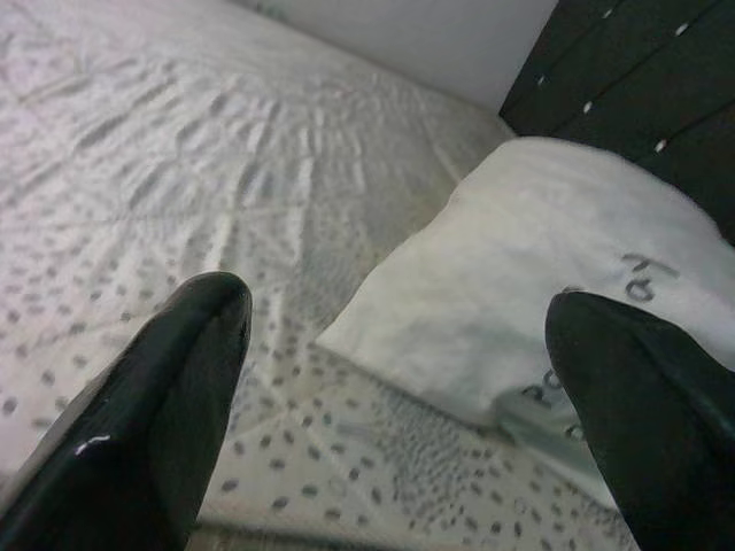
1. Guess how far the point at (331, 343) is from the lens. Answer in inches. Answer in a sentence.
I'd estimate 13.3 inches.
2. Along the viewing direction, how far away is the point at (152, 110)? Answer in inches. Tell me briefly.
Roughly 20.6 inches from the viewpoint.
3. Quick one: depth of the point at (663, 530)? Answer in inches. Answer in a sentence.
The point at (663, 530) sits about 2.7 inches away.
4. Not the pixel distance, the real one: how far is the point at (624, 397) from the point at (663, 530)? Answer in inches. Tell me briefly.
Best guess: 0.7 inches.
